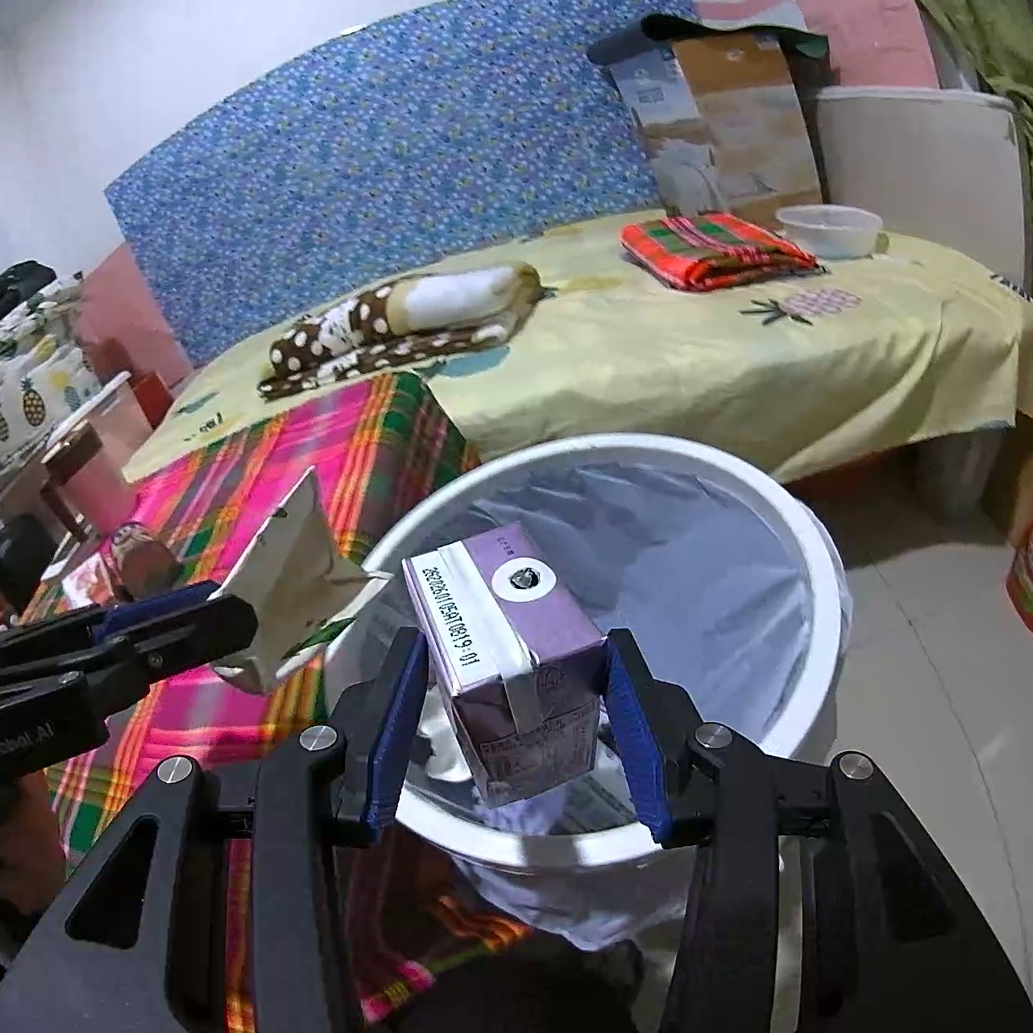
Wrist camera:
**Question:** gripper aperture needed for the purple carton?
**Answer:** Something like 1.5 in.

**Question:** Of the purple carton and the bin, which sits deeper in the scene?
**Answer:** I'd go with the bin.

